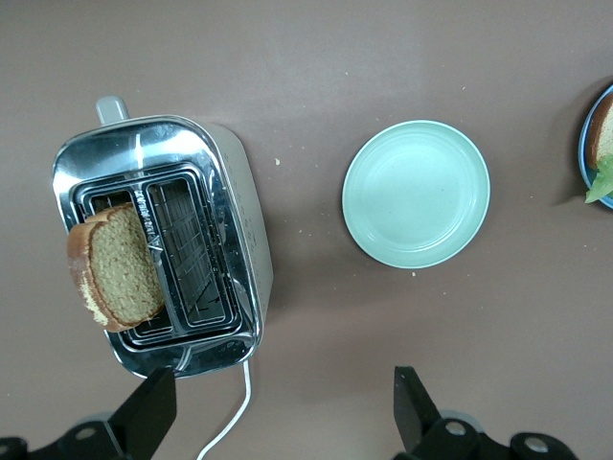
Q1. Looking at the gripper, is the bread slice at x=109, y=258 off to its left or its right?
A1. Left.

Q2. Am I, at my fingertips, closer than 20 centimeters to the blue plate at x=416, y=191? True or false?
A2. False.

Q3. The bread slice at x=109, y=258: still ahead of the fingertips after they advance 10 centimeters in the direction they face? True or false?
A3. True.

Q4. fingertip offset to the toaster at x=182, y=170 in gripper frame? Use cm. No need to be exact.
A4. 10 centimeters left, 10 centimeters up and 16 centimeters forward.

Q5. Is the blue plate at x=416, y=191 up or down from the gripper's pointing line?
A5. Up.

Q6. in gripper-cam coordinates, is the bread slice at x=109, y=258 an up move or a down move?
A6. Up.

